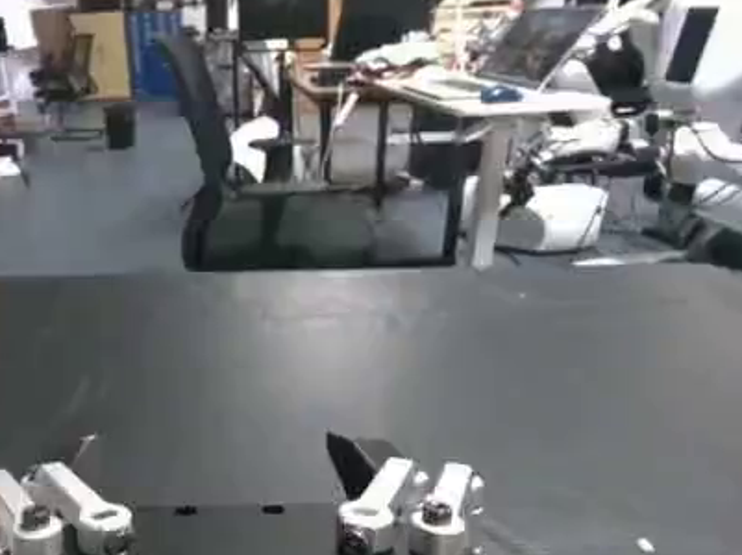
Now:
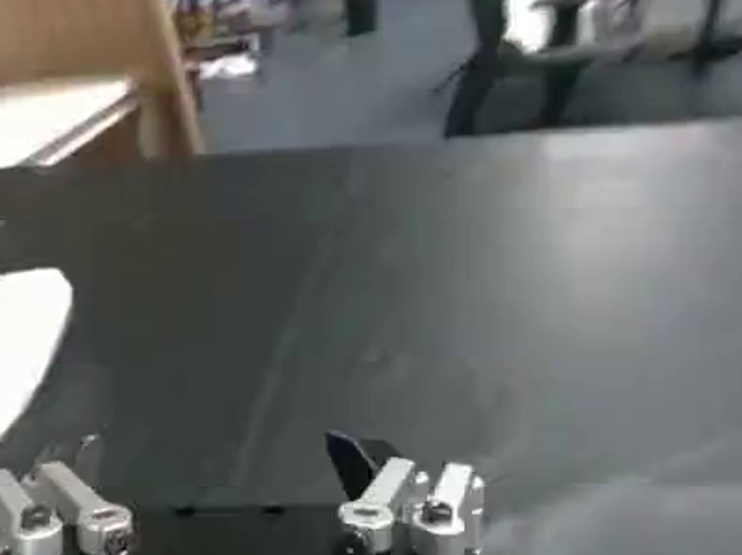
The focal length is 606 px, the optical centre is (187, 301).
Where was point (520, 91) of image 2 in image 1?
[243, 212]
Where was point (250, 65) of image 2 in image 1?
[14, 168]
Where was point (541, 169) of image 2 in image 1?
[226, 305]
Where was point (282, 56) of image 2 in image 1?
[45, 162]
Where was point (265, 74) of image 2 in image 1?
[29, 178]
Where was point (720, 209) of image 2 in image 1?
[354, 348]
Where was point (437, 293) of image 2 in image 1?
[115, 442]
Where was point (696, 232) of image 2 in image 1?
[336, 370]
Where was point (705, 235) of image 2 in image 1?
[342, 374]
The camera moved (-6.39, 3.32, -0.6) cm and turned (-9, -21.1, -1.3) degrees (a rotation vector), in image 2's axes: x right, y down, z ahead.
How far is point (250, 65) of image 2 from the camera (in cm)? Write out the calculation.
Same point in image 1: (14, 168)
Lens distortion: small
Corrected for the turn = (14, 168) rotated by (9, 21.1, 1.3) degrees = (244, 68)
Parallax in x = 244 - 250 = -6 px, too small to triangulate
Depth by eye ≈ 453.2 cm
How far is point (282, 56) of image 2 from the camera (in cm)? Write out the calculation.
Same point in image 1: (45, 162)
Lens distortion: small
Corrected for the turn = (45, 162) rotated by (9, 21.1, 1.3) degrees = (275, 59)
Parallax in x = 275 - 282 = -7 px, too small to triangulate
Depth by eye ≈ 486.8 cm
